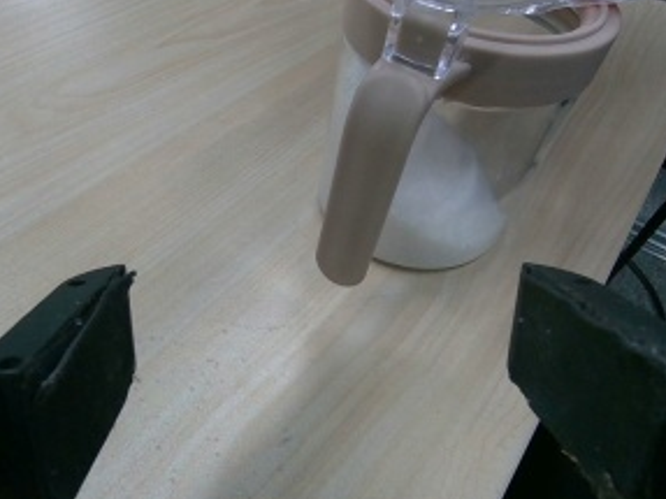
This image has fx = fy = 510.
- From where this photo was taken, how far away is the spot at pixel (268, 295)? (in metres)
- ~0.183 m
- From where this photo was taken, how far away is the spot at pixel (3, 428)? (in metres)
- ~0.059 m
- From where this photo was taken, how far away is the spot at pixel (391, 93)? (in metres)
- ~0.121 m
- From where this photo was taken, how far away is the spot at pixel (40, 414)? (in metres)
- ~0.060 m
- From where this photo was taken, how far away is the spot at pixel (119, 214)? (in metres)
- ~0.197 m
